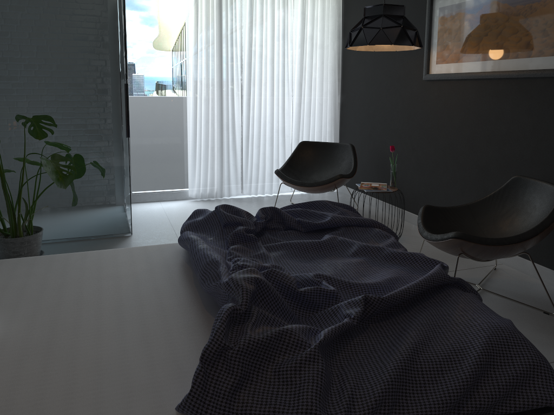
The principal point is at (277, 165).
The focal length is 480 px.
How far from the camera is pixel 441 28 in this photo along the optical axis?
3990mm

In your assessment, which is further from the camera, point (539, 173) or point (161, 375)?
point (539, 173)

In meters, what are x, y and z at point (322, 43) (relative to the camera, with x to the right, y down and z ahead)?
(0.52, -1.41, 5.55)

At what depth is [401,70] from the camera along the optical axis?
457cm

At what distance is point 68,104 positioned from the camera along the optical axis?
147 inches

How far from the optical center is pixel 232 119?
5.33m

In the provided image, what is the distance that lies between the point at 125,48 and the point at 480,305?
3.22 meters

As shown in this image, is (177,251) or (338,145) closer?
(177,251)

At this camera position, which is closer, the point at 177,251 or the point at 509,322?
the point at 509,322

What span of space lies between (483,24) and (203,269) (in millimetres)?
2951

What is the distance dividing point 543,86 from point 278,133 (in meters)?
2.99

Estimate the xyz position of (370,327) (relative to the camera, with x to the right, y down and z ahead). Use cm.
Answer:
(30, 52, 152)

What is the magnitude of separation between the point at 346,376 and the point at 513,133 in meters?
2.65

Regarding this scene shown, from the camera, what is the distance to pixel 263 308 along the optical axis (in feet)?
4.72

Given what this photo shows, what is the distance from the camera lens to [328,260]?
1.99 metres

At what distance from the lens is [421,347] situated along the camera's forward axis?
1.39 meters

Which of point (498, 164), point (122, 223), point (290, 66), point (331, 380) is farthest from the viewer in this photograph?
point (290, 66)

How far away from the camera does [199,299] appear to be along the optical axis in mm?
1827

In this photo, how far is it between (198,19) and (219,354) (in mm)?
4344

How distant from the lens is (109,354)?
1441 millimetres

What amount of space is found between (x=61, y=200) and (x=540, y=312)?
3.45 m

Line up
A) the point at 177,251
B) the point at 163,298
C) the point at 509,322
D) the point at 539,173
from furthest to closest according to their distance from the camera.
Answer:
the point at 539,173, the point at 177,251, the point at 163,298, the point at 509,322

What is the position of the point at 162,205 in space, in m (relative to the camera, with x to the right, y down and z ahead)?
(-1.22, 0.43, 5.09)
